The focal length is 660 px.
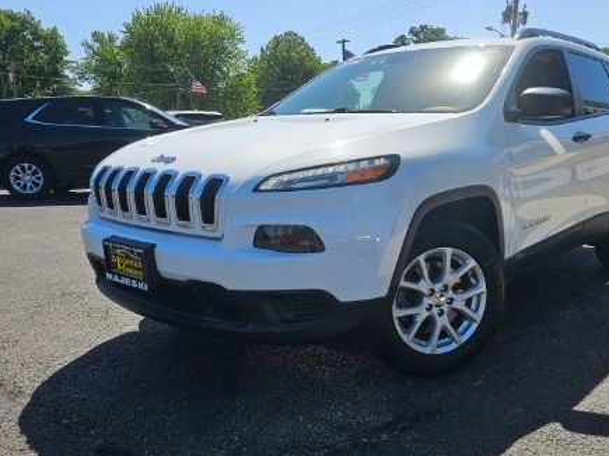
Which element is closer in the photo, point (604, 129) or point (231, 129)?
point (231, 129)

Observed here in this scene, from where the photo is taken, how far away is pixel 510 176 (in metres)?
3.58

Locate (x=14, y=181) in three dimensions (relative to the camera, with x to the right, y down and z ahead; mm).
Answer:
(-4786, -762, 11358)

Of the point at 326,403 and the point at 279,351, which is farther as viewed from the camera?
the point at 279,351

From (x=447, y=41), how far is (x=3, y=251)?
16.0 feet

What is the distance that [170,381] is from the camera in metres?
3.35

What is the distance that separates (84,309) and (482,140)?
9.58ft

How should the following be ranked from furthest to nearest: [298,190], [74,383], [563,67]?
[563,67] → [74,383] → [298,190]

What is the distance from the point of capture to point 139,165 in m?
3.39

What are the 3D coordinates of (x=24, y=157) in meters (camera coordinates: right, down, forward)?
(-4.62, -1.16, 11.36)

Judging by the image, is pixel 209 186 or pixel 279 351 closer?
pixel 209 186

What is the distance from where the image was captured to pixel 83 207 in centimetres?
1037

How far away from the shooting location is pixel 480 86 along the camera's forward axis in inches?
147

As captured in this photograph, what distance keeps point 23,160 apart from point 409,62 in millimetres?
8839

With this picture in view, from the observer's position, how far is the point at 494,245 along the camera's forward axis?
357 centimetres

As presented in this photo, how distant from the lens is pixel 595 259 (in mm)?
6036

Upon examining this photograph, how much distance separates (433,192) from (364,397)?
102 centimetres

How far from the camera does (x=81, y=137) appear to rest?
1130 centimetres

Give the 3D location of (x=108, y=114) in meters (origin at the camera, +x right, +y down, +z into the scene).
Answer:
(-3.32, -1.93, 11.61)

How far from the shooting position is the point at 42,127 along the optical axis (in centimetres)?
1123

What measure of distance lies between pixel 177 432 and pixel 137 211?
1095 millimetres

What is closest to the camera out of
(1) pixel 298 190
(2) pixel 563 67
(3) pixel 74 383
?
(1) pixel 298 190

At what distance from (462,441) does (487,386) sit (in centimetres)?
60
